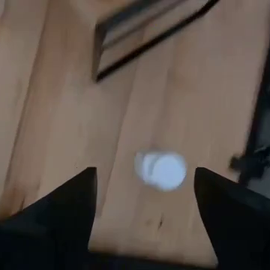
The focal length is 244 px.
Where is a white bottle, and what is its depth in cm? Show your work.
Pixel: (162, 169)
Opposite edges: (160, 151), (160, 189)
Size in pixels = 189 - 151 = 38 px
Actual size: about 4.5 cm
Depth = focal length * actual size / size in pixels = 244 * 4.5 / 38 = 28.9 cm
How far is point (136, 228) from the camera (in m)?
0.36
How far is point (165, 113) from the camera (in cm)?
35.9
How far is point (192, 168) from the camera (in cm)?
36.9
